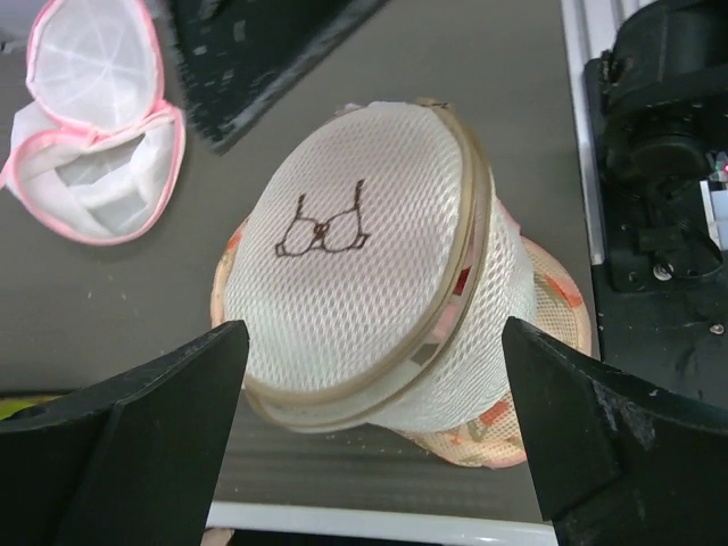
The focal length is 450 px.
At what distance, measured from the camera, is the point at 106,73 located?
0.469 m

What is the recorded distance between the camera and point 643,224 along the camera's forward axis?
0.340 m

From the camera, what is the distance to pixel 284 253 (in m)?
0.224

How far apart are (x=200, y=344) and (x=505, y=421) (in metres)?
0.257

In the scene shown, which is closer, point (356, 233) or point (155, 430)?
point (155, 430)

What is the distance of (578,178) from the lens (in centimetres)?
36.8

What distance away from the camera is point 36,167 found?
0.440m

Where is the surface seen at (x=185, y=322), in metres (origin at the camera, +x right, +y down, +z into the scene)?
(-0.175, 0.046, 0.422)

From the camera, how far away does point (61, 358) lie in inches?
17.57

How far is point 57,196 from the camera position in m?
0.432

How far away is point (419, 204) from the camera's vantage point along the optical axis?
0.186 metres

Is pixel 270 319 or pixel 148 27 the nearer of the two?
pixel 270 319

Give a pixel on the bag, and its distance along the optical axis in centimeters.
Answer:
(354, 251), 19.8 centimeters

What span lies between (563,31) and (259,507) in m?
0.455

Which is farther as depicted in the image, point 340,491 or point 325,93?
point 325,93

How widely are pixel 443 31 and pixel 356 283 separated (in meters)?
0.341

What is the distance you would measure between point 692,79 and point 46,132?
545 mm

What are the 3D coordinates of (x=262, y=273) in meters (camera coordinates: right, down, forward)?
(-0.055, 0.000, 0.227)
